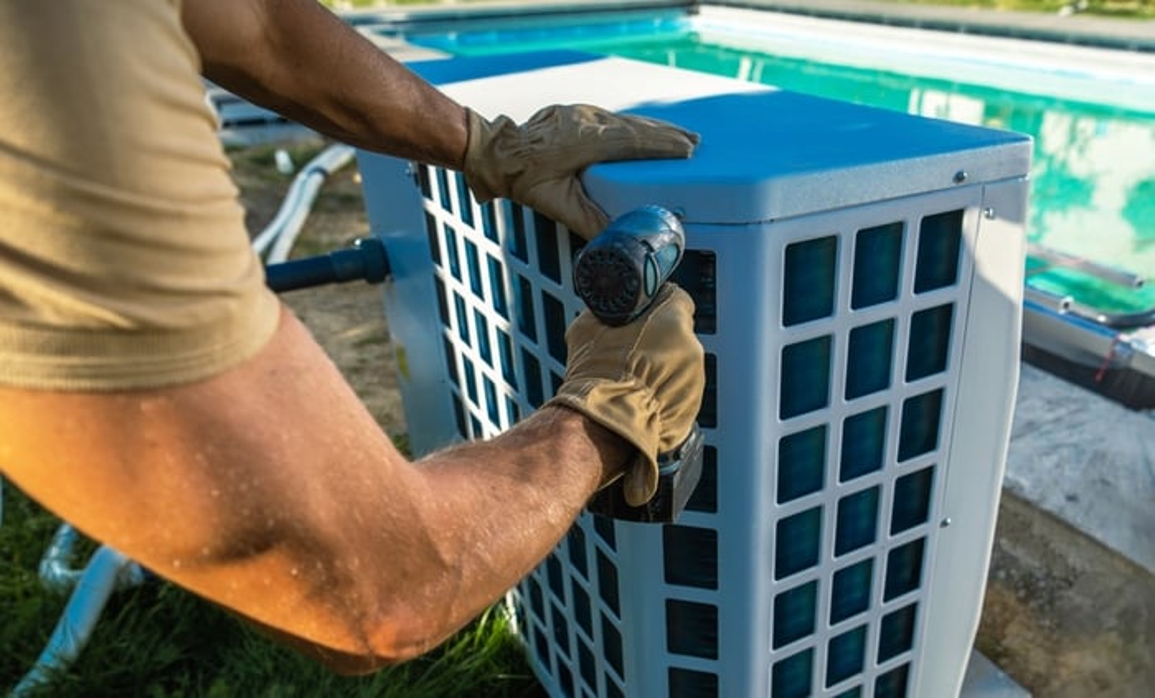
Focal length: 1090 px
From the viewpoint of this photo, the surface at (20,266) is 632 mm away.
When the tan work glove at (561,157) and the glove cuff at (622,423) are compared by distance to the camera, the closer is the glove cuff.
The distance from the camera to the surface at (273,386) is 691 mm.
